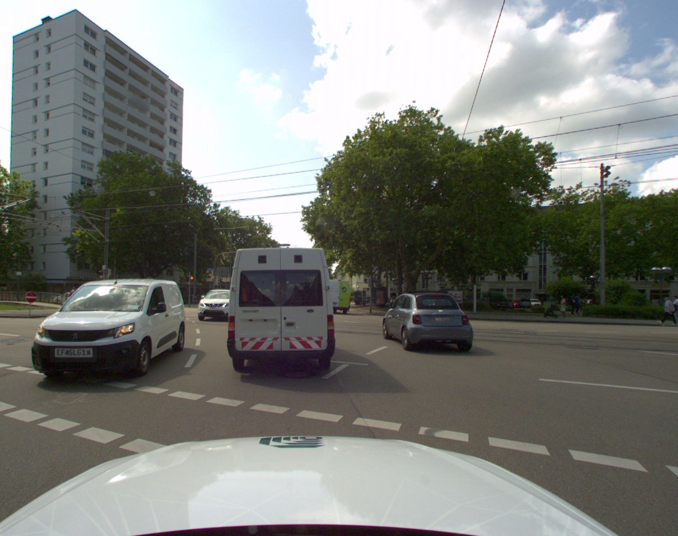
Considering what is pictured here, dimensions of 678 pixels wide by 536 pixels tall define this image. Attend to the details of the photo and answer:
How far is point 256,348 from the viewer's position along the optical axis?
667 cm

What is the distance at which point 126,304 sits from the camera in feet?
27.5

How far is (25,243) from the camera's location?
58.9 meters

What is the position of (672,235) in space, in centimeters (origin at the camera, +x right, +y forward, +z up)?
(4084, 5506, 384)

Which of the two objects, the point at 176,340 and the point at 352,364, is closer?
the point at 352,364

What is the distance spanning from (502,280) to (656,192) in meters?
30.1

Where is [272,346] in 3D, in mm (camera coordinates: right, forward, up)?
(-1221, 6720, -1386)

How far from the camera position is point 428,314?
391 inches

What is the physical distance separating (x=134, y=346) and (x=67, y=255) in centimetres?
6309

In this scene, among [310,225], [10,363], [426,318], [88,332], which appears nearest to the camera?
[88,332]

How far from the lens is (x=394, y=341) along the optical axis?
11789 millimetres

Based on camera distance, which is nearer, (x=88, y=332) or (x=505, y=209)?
(x=88, y=332)

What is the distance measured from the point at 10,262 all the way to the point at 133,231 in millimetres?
23718

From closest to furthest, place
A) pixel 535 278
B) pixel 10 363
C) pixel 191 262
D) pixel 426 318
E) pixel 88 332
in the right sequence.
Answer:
1. pixel 88 332
2. pixel 10 363
3. pixel 426 318
4. pixel 191 262
5. pixel 535 278

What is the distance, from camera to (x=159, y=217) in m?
50.6

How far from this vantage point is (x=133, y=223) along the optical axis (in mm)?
47402

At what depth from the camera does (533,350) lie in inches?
421

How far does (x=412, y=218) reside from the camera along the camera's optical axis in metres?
34.1

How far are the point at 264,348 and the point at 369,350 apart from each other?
3.77 metres

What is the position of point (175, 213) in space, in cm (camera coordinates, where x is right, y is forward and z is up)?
(-2171, 4863, 710)

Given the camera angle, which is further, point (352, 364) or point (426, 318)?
point (426, 318)

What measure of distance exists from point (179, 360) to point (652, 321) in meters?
31.2

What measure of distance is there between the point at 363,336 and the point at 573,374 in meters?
6.33
